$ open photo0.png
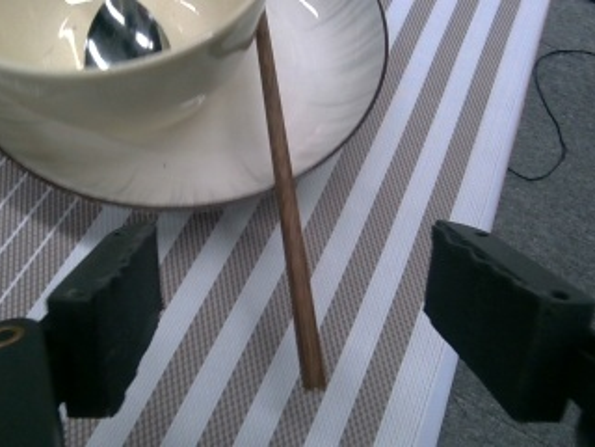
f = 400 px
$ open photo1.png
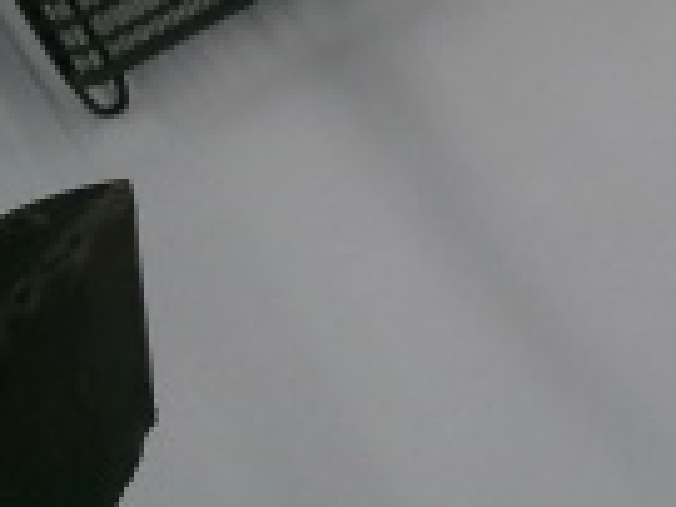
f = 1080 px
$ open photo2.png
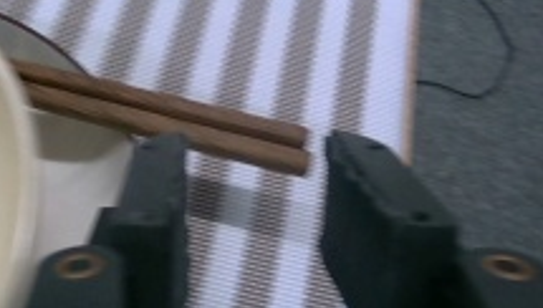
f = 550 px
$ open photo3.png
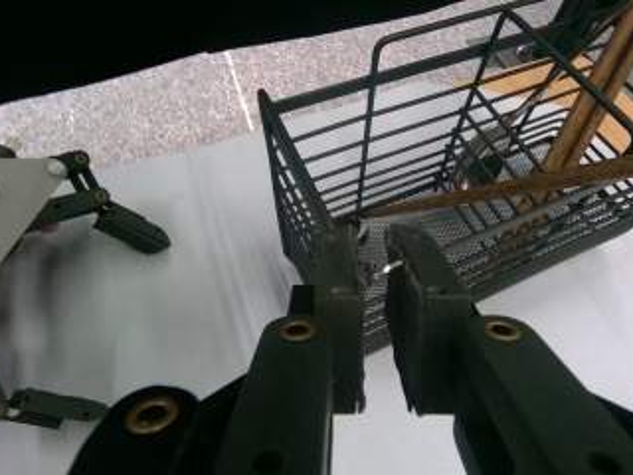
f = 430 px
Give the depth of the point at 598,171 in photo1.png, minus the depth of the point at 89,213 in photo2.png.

11.4 cm

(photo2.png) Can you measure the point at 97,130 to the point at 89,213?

about 2.6 cm

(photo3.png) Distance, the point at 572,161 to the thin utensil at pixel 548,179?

about 7.1 cm

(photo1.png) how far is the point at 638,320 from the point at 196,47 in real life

about 14.3 cm

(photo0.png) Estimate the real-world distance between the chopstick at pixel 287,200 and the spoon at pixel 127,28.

about 9.1 cm

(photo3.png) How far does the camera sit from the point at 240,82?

about 130.1 cm

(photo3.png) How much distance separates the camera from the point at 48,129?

about 120.2 cm

